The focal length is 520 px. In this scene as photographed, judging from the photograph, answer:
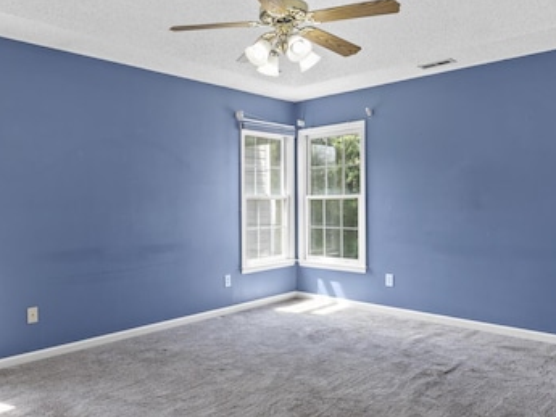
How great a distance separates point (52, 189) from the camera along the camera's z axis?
391 centimetres

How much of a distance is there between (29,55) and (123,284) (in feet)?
6.60

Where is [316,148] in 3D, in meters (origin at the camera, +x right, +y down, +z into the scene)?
(0.45, -0.71, 6.16)

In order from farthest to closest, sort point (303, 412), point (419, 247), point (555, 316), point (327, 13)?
point (419, 247) > point (555, 316) > point (303, 412) > point (327, 13)

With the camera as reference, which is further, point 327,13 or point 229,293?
point 229,293

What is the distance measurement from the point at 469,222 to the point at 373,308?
134 cm

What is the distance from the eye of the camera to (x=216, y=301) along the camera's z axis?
17.4ft

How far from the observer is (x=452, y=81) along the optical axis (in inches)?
196

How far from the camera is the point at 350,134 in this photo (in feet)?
19.1

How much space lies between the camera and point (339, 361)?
388cm

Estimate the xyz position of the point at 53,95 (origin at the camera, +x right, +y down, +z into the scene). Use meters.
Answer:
(-1.77, -0.89, 3.92)

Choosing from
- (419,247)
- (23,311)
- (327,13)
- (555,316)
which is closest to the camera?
(327,13)

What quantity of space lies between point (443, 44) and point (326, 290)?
299 cm

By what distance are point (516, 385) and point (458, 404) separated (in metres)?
0.58

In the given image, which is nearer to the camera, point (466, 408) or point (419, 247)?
point (466, 408)

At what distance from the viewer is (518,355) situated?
4.09 m

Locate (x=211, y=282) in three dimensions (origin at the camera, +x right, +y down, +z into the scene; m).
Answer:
(-0.68, 0.75, 5.25)

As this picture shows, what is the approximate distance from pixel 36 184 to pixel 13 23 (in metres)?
1.16

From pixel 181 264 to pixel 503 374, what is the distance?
2.84 m

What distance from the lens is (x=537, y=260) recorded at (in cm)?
453

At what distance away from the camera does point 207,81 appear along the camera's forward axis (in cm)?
513

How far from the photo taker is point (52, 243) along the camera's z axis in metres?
3.91

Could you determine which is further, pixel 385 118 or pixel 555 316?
pixel 385 118
